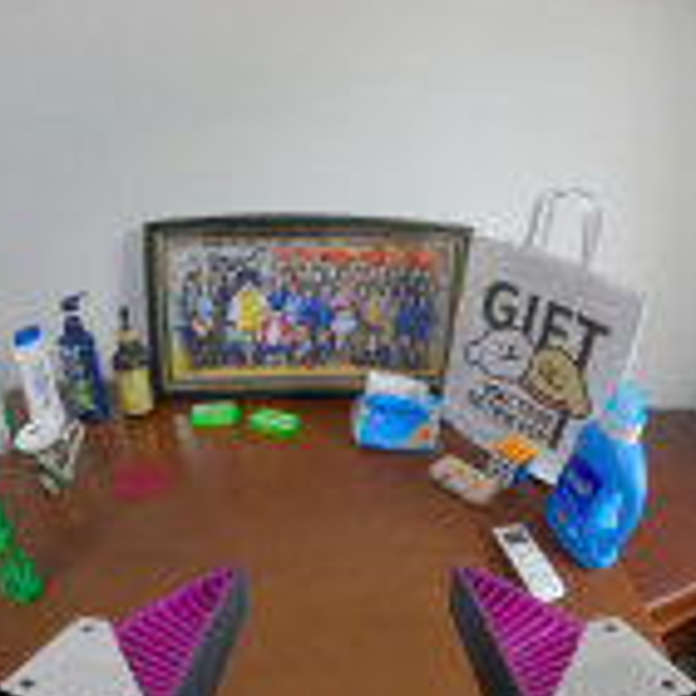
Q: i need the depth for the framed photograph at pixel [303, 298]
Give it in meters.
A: Roughly 0.805 m from the viewpoint.
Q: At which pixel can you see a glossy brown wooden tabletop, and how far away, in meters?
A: [318, 550], 0.505 m
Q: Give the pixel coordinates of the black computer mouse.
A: I'd need a view that shows the black computer mouse, and this one doesn't.
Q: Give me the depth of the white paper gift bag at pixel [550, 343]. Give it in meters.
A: The camera is 0.608 m from the white paper gift bag at pixel [550, 343].
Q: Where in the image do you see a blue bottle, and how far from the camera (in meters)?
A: [609, 476], 0.451 m
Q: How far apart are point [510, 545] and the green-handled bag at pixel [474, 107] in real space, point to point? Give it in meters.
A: I'd need a view that shows the green-handled bag, and this one doesn't.
